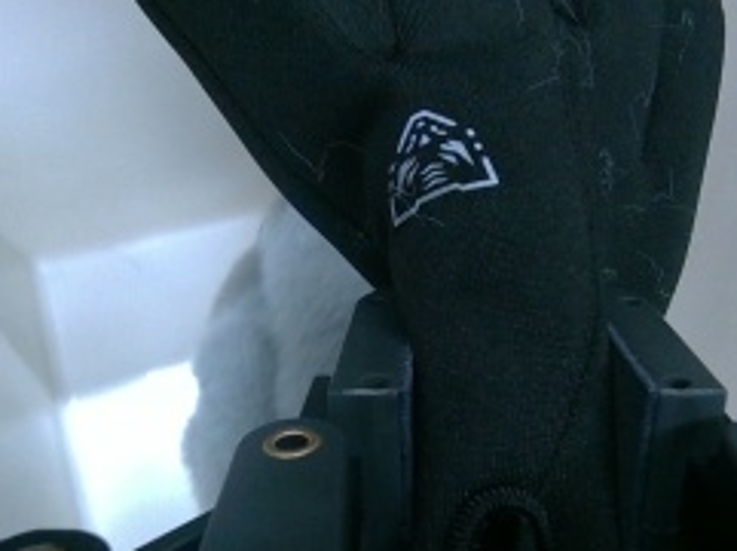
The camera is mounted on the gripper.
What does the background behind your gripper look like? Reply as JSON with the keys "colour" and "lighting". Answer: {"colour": "mostly white and pale grey", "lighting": "a bright patch at the lower left"}
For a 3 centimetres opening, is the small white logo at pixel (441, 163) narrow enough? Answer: Yes.
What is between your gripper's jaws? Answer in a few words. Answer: Part of a black fabric item
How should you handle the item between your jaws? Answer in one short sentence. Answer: Keep a firm but gentle grip so that the soft fabric doesn't slip or get damaged.
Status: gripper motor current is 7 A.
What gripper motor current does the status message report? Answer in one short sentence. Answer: The gripper motor current is 7 A.
